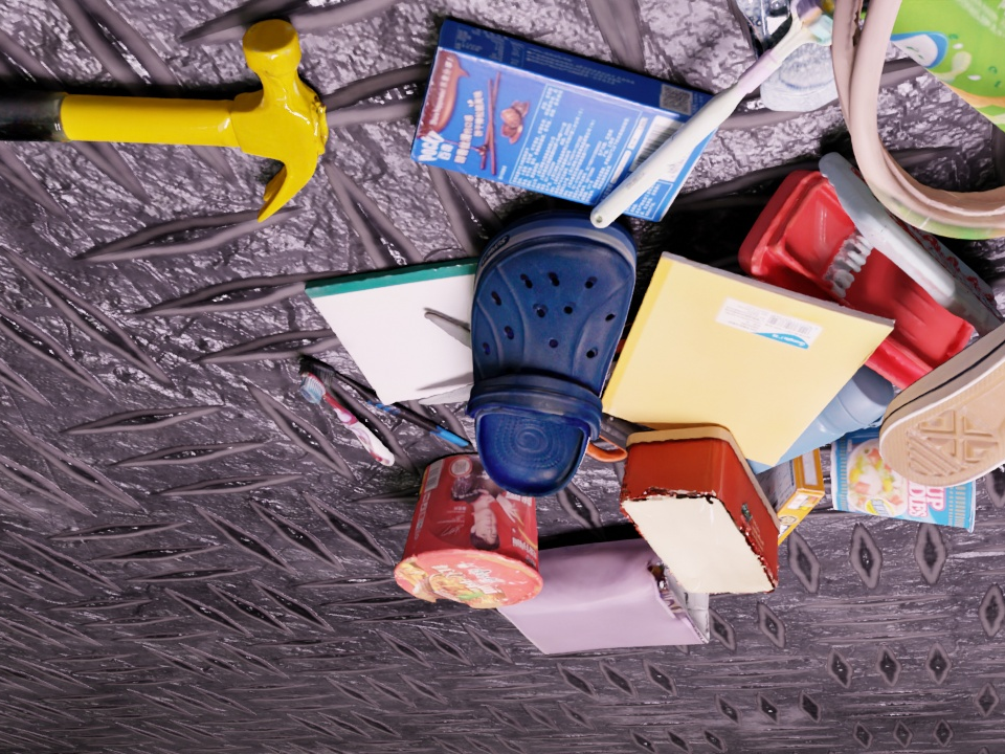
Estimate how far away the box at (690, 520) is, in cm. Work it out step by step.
Edge pixels: (699, 427), (699, 592)
True size across the line of sight ~ 13.1 cm
Size in pixels = 592 - 427 = 165 px
Focal length ~ 960 px
Depth = focal length * true size / size in pixels = 960 * 13.1 / 165 = 76.2 cm
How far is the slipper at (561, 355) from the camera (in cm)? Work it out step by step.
Edge pixels: (572, 211), (503, 489)
True size across the line of sight ~ 19.7 cm
Size in pixels = sqrt((572 - 503)**2 + (489 - 211)**2) = 286 px
Depth = focal length * true size / size in pixels = 960 * 19.7 / 286 = 66.1 cm
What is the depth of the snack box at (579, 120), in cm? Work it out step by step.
Edge pixels: (428, 81), (704, 151)
True size across the line of sight ~ 16.1 cm
Size in pixels = sqrt((704 - 428)**2 + (151 - 81)**2) = 285 px
Depth = focal length * true size / size in pixels = 960 * 16.1 / 285 = 54.2 cm
